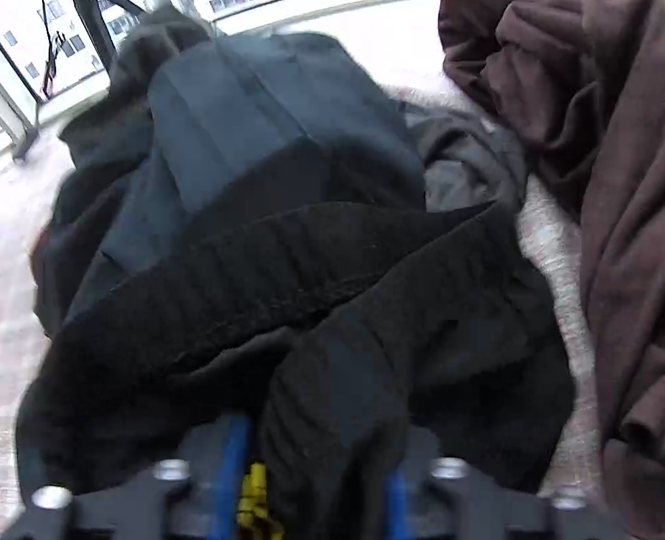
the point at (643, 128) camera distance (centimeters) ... 13.2
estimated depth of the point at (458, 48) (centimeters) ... 29.0
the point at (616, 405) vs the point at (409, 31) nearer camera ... point at (616, 405)
